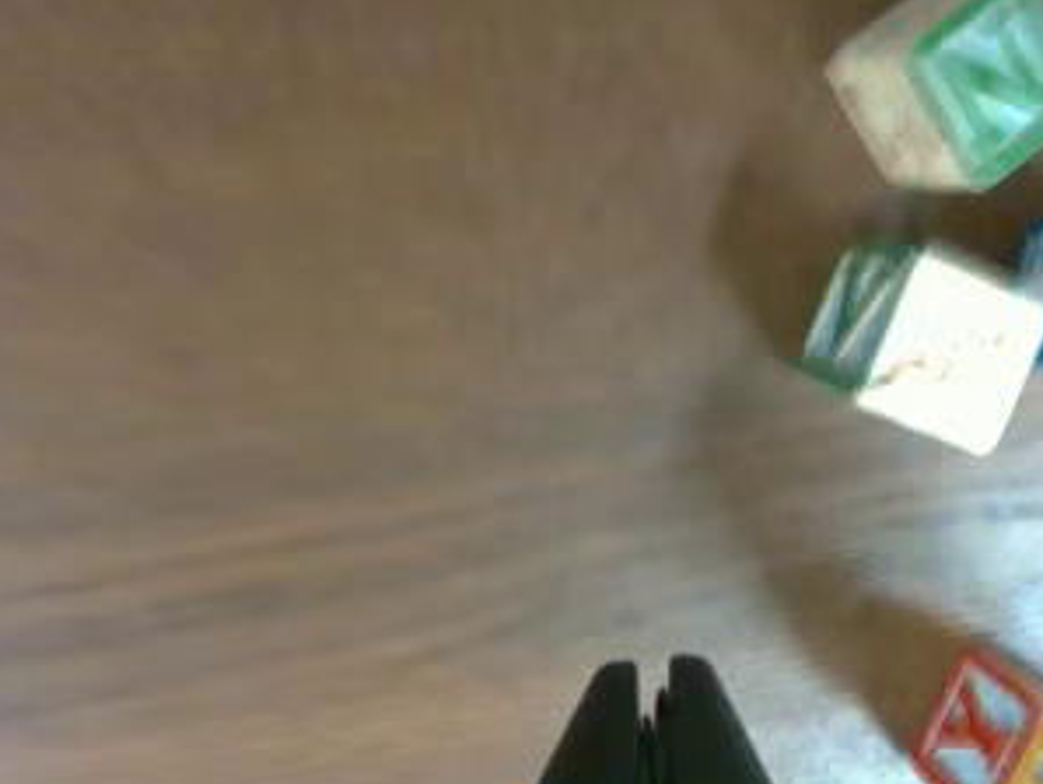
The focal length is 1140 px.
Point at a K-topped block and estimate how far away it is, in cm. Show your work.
Location: (929, 330)
Opposite edges: (824, 294), (1024, 378)
Apparent size = sqrt((1024 - 824)**2 + (378 - 294)**2) = 217 px
Real size ~ 4.1 cm
Distance = focal length * real size / apparent size = 1140 * 4.1 / 217 = 21.5 cm
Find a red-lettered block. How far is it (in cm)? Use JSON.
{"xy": [985, 719], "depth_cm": 24.1}
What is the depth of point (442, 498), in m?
0.217
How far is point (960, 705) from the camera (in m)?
0.250
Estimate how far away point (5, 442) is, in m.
0.194
